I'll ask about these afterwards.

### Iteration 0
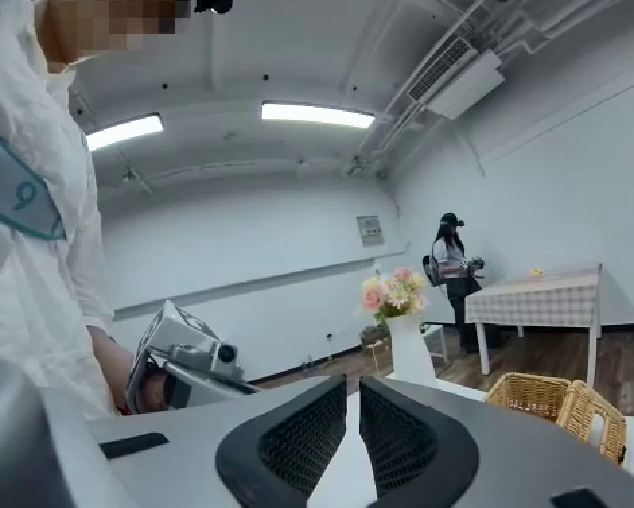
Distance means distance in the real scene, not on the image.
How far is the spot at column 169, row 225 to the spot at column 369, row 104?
About 3.09 meters.
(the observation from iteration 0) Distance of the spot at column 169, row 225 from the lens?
Depth: 2.55 meters.

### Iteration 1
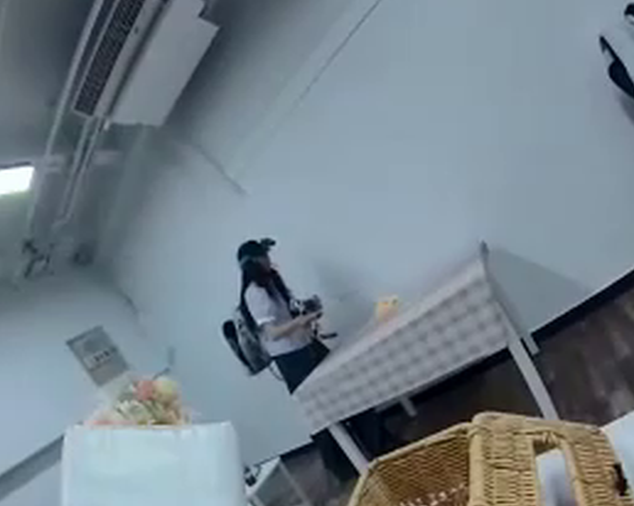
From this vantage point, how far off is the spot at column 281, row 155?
Approximately 2.69 meters.
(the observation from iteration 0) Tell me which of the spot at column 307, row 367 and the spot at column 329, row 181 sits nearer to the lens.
The spot at column 307, row 367 is the nearer one.
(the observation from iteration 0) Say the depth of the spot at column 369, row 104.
I'd say 2.38 meters.
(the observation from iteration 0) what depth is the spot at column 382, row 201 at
3.49 meters.
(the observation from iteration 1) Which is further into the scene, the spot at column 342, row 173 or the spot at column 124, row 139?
It would be the spot at column 124, row 139.
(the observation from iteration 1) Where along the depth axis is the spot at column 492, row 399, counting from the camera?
Around 2.12 meters.
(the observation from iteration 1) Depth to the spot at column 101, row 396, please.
It's 2.56 meters away.
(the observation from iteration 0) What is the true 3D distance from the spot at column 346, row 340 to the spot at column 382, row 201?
~2.45 meters
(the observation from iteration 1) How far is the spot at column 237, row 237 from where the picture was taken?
Close to 2.90 meters.
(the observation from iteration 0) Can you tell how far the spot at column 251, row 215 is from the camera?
It's about 2.85 meters away.
